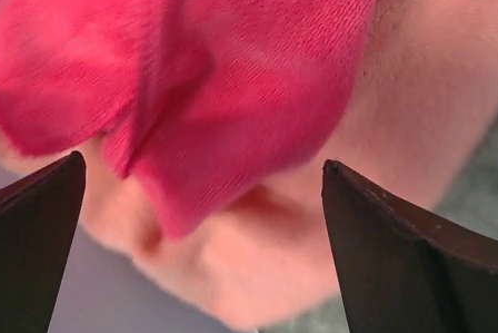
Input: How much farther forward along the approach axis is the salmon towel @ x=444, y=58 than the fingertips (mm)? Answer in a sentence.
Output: For the fingertips to be even with the salmon towel @ x=444, y=58, the arm must advance 32 millimeters.
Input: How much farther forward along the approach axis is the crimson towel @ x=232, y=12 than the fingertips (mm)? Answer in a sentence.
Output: For the fingertips to be even with the crimson towel @ x=232, y=12, the arm must advance 37 millimeters.
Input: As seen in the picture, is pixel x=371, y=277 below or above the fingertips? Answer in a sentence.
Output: In the picture, pixel x=371, y=277 is below the fingertips.
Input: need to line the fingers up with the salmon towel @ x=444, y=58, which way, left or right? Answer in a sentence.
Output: To grasp the salmon towel @ x=444, y=58, the jaws have to slide right.
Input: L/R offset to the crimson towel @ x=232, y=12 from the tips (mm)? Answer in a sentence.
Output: To line the gripper up with the crimson towel @ x=232, y=12, it needs to move 10 millimeters to the right.
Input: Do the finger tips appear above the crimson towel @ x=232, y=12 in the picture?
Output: No.
